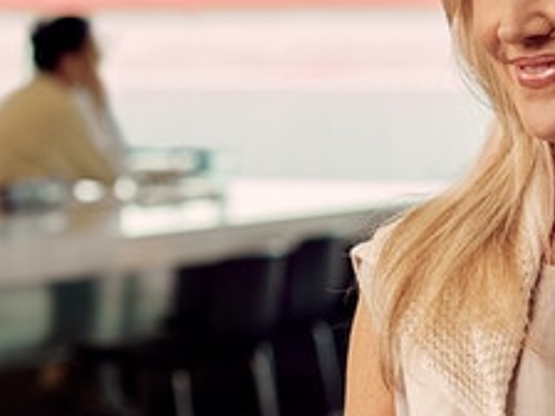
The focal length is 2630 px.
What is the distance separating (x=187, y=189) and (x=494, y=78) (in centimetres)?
626

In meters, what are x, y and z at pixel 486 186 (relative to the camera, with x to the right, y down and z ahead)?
(0.16, -0.02, 2.09)

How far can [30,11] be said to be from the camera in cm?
903

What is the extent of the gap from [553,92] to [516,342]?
7.5 inches

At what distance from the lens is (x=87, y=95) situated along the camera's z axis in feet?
27.1

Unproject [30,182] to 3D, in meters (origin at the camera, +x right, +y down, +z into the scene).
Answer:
(-0.74, -0.08, 7.90)

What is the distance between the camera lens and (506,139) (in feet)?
6.85

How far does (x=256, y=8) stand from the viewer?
30.2 ft

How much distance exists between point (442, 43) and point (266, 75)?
0.65 m

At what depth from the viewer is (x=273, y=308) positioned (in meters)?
7.78

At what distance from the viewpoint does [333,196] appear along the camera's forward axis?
344 inches

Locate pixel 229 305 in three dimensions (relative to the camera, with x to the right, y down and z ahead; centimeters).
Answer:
(-14, 28, 765)

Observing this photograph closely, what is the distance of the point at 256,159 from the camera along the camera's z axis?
9.36 metres

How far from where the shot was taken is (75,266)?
6986mm

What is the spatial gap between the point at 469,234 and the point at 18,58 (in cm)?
718

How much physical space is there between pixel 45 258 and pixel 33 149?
1211 millimetres

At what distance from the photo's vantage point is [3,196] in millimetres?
7730

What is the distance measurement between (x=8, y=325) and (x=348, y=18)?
2.17 m
